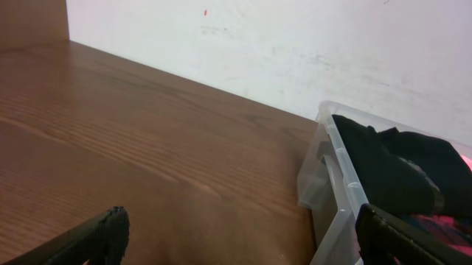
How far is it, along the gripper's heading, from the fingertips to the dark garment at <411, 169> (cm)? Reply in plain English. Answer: Around 14.0 cm to go.
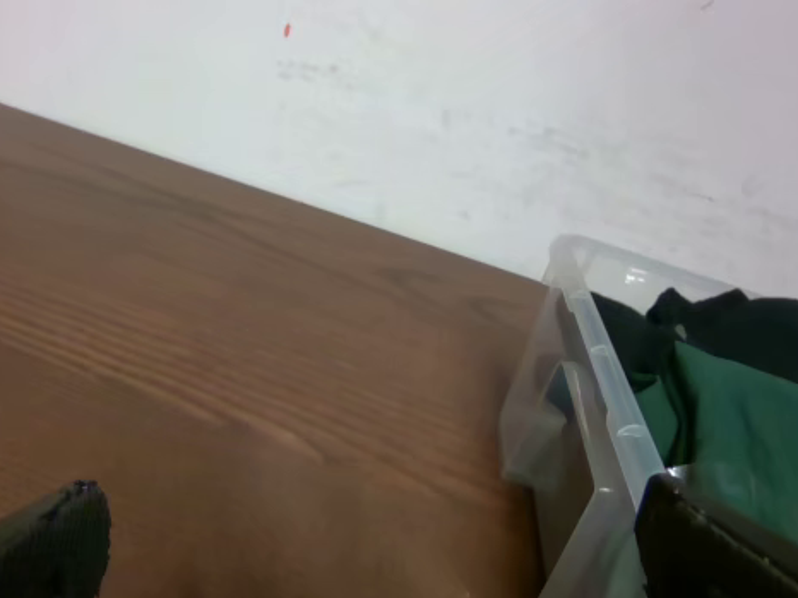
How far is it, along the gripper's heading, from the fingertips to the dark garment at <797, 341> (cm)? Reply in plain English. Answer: Around 18.7 cm to go.
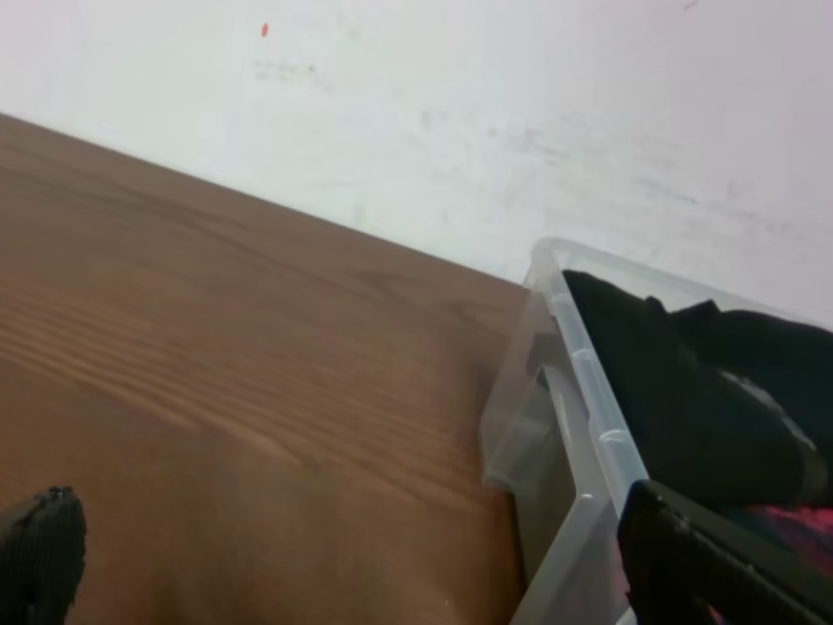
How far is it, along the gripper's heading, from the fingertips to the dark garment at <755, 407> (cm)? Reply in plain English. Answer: Around 13.7 cm to go.
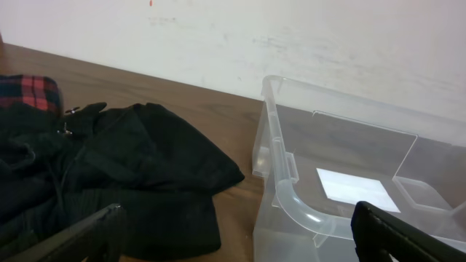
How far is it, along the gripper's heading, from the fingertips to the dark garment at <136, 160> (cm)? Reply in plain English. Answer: Around 13.3 cm to go.
